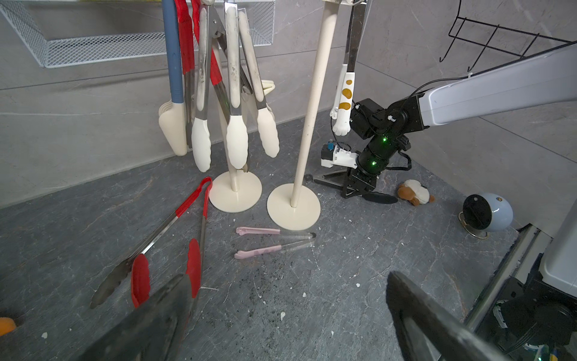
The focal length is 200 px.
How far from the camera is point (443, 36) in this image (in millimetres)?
575

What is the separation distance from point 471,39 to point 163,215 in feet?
2.898

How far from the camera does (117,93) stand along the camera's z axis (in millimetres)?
483

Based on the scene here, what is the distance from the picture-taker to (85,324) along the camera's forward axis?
33.5 centimetres

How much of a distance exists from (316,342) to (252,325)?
0.367 feet

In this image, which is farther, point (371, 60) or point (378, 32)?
point (371, 60)

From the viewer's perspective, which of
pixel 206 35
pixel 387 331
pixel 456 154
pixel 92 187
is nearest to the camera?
pixel 206 35

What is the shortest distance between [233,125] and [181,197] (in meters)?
0.303

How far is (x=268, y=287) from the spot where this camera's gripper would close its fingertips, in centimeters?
34.0

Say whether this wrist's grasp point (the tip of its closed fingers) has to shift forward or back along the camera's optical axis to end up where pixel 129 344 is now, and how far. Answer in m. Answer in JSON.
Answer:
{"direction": "back", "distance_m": 0.034}

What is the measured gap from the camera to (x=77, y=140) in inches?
19.18

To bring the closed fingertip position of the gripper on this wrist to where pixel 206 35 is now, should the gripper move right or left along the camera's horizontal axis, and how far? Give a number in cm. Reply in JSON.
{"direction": "left", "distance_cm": 10.6}

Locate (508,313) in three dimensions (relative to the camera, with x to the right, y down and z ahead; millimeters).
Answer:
(399, 240, 365)

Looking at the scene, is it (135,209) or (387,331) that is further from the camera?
(135,209)

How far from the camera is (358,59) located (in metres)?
0.816

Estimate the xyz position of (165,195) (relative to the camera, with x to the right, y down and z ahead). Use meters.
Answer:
(-0.316, 0.055, 0.521)

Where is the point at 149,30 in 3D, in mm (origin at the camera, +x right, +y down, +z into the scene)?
(-311, -298, 452)

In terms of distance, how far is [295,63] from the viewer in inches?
28.07

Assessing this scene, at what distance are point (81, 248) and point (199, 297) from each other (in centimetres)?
27.5

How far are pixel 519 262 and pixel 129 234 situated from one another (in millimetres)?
890

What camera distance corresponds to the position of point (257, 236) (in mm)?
464

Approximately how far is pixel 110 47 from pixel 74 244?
0.379 metres

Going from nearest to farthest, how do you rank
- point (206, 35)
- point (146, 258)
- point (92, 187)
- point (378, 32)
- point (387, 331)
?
point (206, 35)
point (387, 331)
point (146, 258)
point (92, 187)
point (378, 32)

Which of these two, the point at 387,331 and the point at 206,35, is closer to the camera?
the point at 206,35

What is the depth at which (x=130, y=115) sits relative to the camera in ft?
1.709

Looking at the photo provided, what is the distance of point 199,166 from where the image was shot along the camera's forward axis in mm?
343

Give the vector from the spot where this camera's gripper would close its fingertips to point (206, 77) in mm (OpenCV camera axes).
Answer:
(-114, -174, 186)
